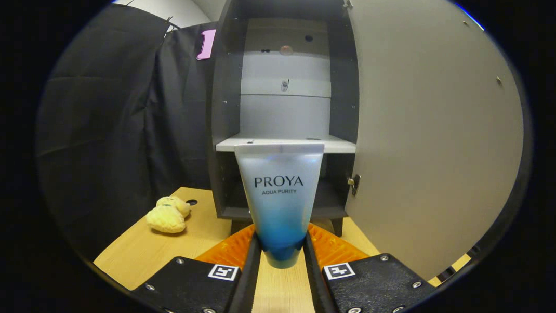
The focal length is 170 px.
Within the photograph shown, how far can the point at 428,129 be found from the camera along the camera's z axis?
0.163m

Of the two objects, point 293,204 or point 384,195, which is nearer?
point 293,204

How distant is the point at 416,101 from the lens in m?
0.177

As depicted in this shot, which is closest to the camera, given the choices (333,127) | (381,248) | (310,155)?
(310,155)

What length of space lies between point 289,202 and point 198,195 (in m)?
0.736

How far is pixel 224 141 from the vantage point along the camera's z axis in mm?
414

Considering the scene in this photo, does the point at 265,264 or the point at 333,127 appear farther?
the point at 333,127

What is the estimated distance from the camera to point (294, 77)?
571 millimetres

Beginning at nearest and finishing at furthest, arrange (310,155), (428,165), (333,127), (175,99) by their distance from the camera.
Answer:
(310,155), (428,165), (333,127), (175,99)

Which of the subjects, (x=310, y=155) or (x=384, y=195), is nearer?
(x=310, y=155)

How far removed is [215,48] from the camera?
0.928 ft

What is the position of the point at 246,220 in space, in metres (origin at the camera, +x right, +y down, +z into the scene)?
(-0.076, 0.175, 0.379)

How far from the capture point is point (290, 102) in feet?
1.943

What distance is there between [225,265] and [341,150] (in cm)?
34.5

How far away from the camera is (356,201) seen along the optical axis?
13.90 inches

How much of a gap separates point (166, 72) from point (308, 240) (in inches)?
45.69

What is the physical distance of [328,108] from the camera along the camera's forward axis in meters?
0.601

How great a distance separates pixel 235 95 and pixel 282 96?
0.174m

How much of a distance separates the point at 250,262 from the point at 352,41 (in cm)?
56.1

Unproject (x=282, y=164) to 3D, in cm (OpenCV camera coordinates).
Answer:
(0.2, 0.4, 8.6)

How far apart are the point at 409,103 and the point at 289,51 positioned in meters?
0.543

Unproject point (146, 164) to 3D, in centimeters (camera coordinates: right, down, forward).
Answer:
(-76.1, 5.7, 76.8)

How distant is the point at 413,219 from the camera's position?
0.177 metres
